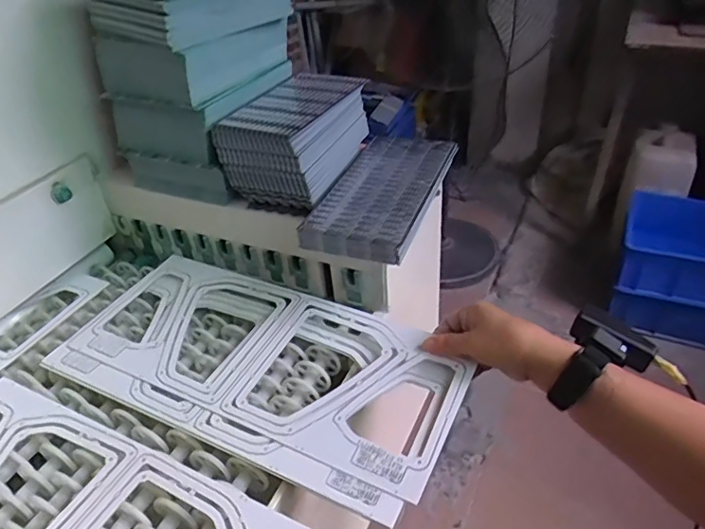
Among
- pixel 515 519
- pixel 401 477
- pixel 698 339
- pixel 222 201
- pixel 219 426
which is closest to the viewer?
pixel 401 477

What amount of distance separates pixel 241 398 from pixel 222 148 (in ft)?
0.86

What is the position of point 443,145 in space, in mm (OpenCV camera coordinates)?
(113, -146, 659)

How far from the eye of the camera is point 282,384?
0.55m

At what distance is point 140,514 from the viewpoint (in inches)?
17.27

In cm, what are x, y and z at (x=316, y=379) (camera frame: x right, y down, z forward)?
(-3.7, 11.9, 55.3)

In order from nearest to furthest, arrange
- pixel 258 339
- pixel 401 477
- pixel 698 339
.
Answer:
pixel 401 477, pixel 258 339, pixel 698 339

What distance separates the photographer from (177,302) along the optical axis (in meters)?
0.62

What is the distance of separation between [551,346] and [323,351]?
0.754 feet

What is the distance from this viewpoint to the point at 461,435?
156.9 centimetres

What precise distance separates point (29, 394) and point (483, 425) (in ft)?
4.34

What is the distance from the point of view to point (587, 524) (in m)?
1.30

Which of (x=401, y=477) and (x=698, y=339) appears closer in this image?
(x=401, y=477)

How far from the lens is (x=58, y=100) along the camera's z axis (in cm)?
65.9

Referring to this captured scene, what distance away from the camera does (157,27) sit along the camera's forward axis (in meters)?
0.53

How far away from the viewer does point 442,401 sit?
0.50 metres

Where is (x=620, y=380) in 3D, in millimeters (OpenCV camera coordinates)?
(225, 98, 451)

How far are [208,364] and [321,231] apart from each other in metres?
0.19

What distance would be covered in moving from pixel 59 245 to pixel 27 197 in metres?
0.07

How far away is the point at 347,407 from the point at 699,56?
1650mm

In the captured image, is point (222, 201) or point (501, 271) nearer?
point (222, 201)

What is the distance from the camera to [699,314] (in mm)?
1675

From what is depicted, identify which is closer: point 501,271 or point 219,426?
point 219,426
